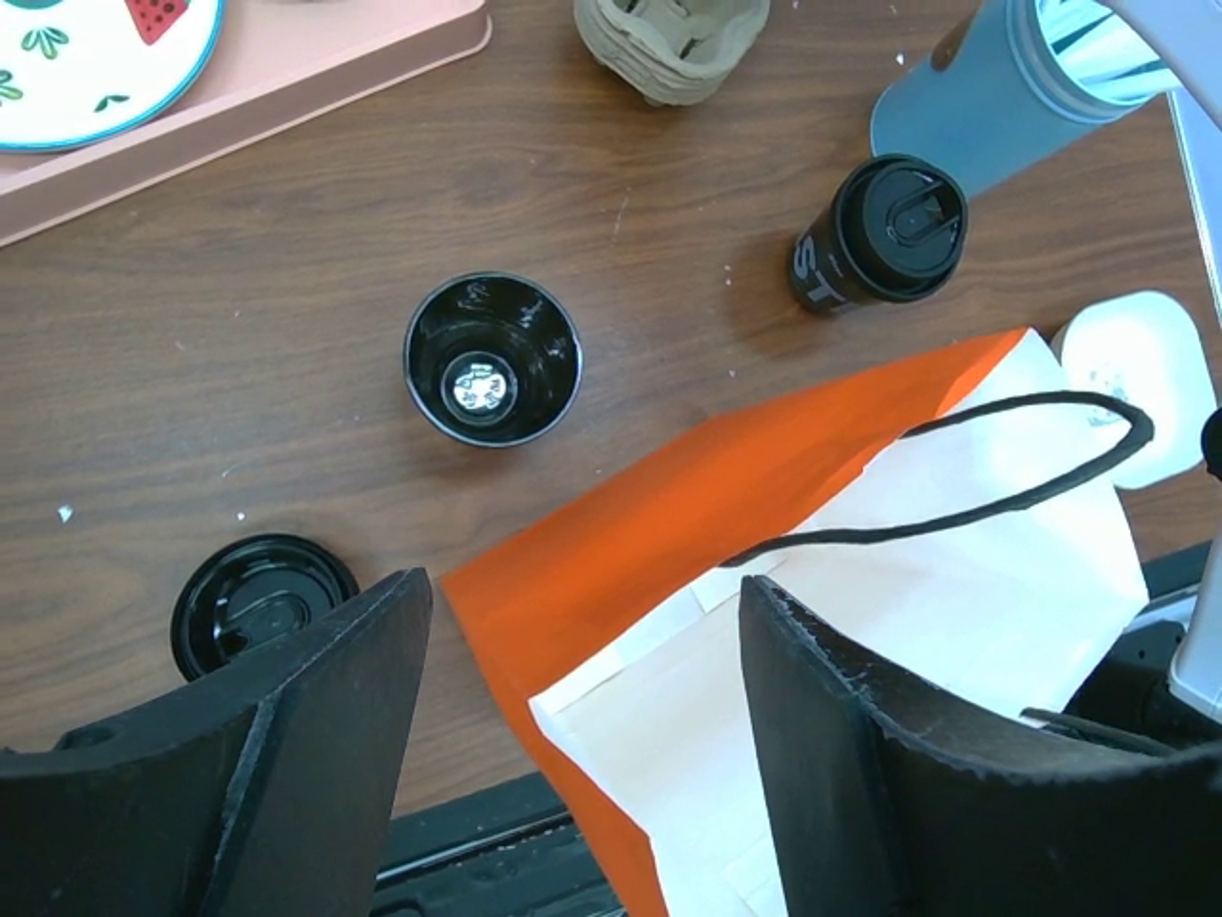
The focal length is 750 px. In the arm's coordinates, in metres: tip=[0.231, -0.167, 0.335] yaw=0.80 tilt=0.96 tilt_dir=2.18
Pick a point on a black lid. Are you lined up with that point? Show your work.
Black lid: at (270, 583)
Spot straight below the gripper: (470, 551)
Gap right in the picture ~ -0.109 m
Gap up in the picture ~ -0.015 m
Picture right, in the arm's axes = (cos(yaw), sin(yaw)) = (cos(0.80), sin(0.80)) = (0.697, 0.717)
Picture up, in the arm's axes = (-sin(yaw), cos(yaw)) = (-0.717, 0.697)
Move = gap right * picture right + gap up * picture up = -0.109 * (0.697, 0.717) + (-0.015) * (-0.717, 0.697) = (-0.065, -0.089) m
New position = tip + move = (0.231, -0.167) + (-0.065, -0.089) = (0.166, -0.256) m
Distance to move = sqrt((-0.065)**2 + (-0.089)**2) = 0.110 m
Lined up (within 0.02 m)? 0.110 >= 0.02, so no
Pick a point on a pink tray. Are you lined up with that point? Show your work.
Pink tray: at (291, 62)
Spot straight below the gripper: (470, 551)
Gap right in the picture ~ -0.112 m
Gap up in the picture ~ 0.289 m
Picture right, in the arm's axes = (cos(yaw), sin(yaw)) = (cos(0.80), sin(0.80)) = (0.697, 0.717)
Picture up, in the arm's axes = (-sin(yaw), cos(yaw)) = (-0.717, 0.697)
Move = gap right * picture right + gap up * picture up = -0.112 * (0.697, 0.717) + 0.289 * (-0.717, 0.697) = (-0.285, 0.121) m
New position = tip + move = (0.231, -0.167) + (-0.285, 0.121) = (-0.054, -0.046) m
Distance to move = sqrt((-0.285)**2 + 0.121**2) = 0.310 m
Lined up (within 0.02 m)? 0.310 >= 0.02, so no
